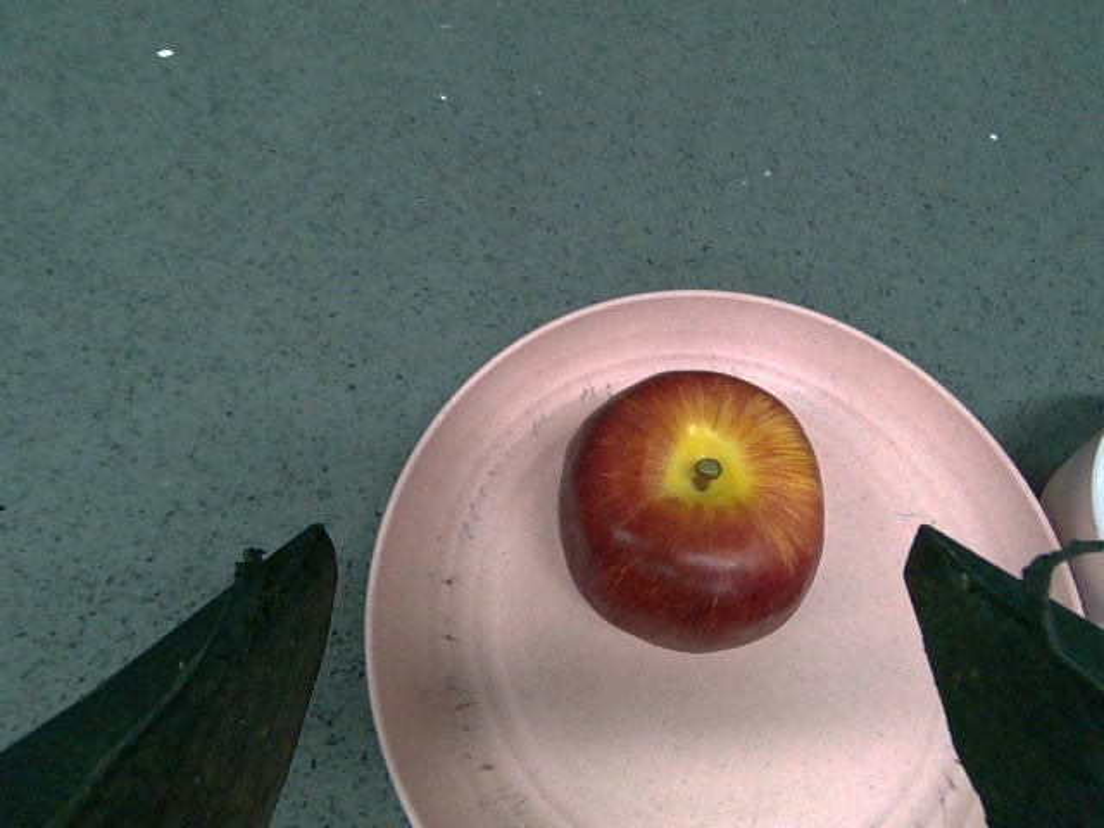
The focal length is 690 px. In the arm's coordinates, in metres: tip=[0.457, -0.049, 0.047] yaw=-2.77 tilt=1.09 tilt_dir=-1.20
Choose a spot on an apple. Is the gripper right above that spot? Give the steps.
Apple: pixel (692, 492)
Going straight down, the gripper lands at: (569, 713)
Gap right in the picture ≈ 0.028 m
Gap up in the picture ≈ 0.041 m
Picture right, in the arm's axes = (cos(yaw), sin(yaw)) = (cos(-2.77), sin(-2.77)) = (-0.932, -0.363)
Picture up, in the arm's axes = (-sin(yaw), cos(yaw)) = (0.363, -0.932)
Move = gap right * picture right + gap up * picture up = 0.028 * (-0.932, -0.363) + 0.041 * (0.363, -0.932) = (-0.011, -0.048) m
Target = tip + move = (0.457, -0.049) + (-0.011, -0.048) = (0.446, -0.097) m
Length of the move = sqrt((-0.011)^2 + (-0.048)^2) = 0.049 m
Lined up (within 0.02 m)? 0.049 >= 0.02, so no
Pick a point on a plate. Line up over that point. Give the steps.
Plate: pixel (526, 715)
Going straight down, the gripper lands at: (569, 713)
Gap right in the picture ≈ -0.013 m
Gap up in the picture ≈ -0.001 m
Picture right, in the arm's axes = (cos(yaw), sin(yaw)) = (cos(-2.77), sin(-2.77)) = (-0.932, -0.363)
Picture up, in the arm's axes = (-sin(yaw), cos(yaw)) = (0.363, -0.932)
Move = gap right * picture right + gap up * picture up = -0.013 * (-0.932, -0.363) + (-0.001) * (0.363, -0.932) = (0.012, 0.006) m
Target = tip + move = (0.457, -0.049) + (0.012, 0.006) = (0.469, -0.043) m
Length of the move = sqrt(0.012^2 + 0.006^2) = 0.013 m
Lined up before moving (within 0.02 m)? 0.013 < 0.02, so yes
